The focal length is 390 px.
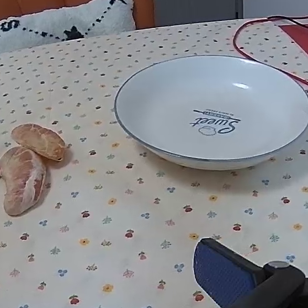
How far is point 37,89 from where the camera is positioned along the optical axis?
1.734 ft

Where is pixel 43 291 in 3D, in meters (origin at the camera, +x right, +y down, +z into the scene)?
(-0.079, 0.104, 0.272)

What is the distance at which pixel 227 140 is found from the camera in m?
0.399

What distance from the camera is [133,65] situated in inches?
22.16

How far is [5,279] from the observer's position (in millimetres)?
280

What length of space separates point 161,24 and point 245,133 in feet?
5.907

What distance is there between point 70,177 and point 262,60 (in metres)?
0.342

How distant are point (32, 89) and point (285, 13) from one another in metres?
1.402

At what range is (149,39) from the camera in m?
0.640

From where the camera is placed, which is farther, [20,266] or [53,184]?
[53,184]

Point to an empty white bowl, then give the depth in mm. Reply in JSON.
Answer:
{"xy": [213, 111], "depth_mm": 441}

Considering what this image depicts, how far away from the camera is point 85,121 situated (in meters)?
0.451

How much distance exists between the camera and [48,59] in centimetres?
60.8

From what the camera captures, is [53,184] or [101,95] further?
[101,95]

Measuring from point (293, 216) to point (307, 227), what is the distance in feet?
0.058

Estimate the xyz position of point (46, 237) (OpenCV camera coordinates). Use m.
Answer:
(-0.088, 0.070, 0.316)

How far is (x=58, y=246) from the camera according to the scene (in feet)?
1.008

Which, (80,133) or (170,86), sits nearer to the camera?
(80,133)
